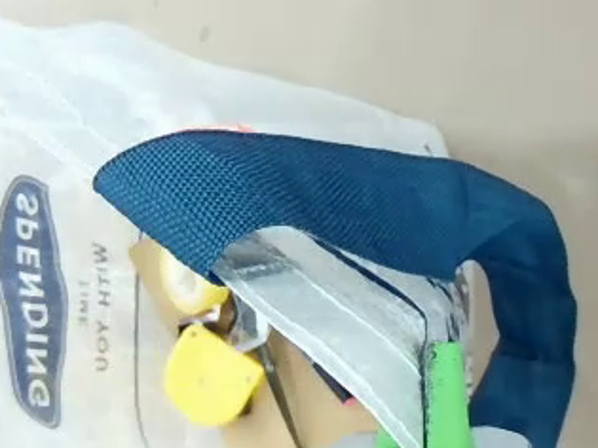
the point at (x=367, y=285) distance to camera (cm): 14.2
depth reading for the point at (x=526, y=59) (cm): 35.2
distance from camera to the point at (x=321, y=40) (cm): 40.8
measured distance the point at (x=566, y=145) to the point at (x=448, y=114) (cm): 6.8
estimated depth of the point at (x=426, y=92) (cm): 37.7
